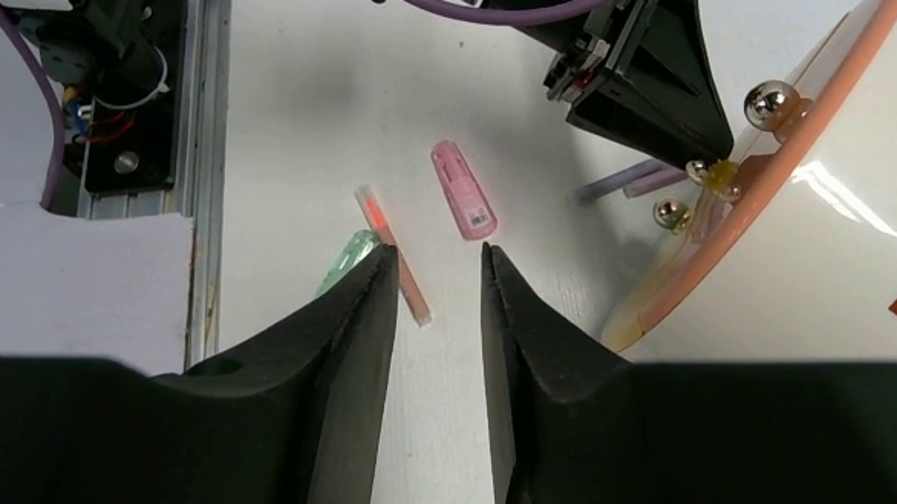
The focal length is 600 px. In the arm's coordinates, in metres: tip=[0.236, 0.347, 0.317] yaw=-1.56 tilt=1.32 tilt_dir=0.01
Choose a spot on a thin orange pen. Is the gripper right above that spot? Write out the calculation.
Thin orange pen: pixel (377, 221)
Spot straight below the gripper: (459, 393)
Offset right in the picture ≈ -0.066 m
Offset up in the picture ≈ 0.127 m
Picture right, in the arm's axes = (cos(yaw), sin(yaw)) = (cos(-1.56), sin(-1.56)) = (0.011, -1.000)
Picture up, in the arm's axes = (-sin(yaw), cos(yaw)) = (1.000, 0.011)
Move = offset right × picture right + offset up × picture up = -0.066 × (0.011, -1.000) + 0.127 × (1.000, 0.011) = (0.126, 0.067) m
New position = tip + move = (0.236, 0.347) + (0.126, 0.067) = (0.362, 0.414) m
Distance to move = √(0.126² + 0.067²) = 0.143 m
Lined up (within 0.02 m)? 0.143 ≥ 0.02, so no
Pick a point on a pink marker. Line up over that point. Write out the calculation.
Pink marker: pixel (475, 218)
Spot straight below the gripper: (459, 393)
Offset right in the picture ≈ 0.010 m
Offset up in the picture ≈ 0.126 m
Picture right, in the arm's axes = (cos(yaw), sin(yaw)) = (cos(-1.56), sin(-1.56)) = (0.011, -1.000)
Picture up, in the arm's axes = (-sin(yaw), cos(yaw)) = (1.000, 0.011)
Move = offset right × picture right + offset up × picture up = 0.010 × (0.011, -1.000) + 0.126 × (1.000, 0.011) = (0.126, -0.009) m
New position = tip + move = (0.236, 0.347) + (0.126, -0.009) = (0.362, 0.338) m
Distance to move = √(0.126² + (-0.009)²) = 0.126 m
Lined up to begin with (within 0.02 m)? 0.126 ≥ 0.02, so no
